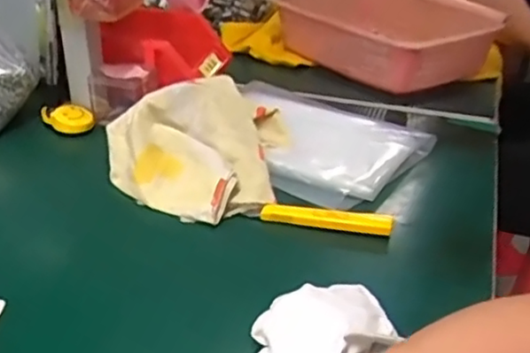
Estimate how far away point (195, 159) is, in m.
0.574
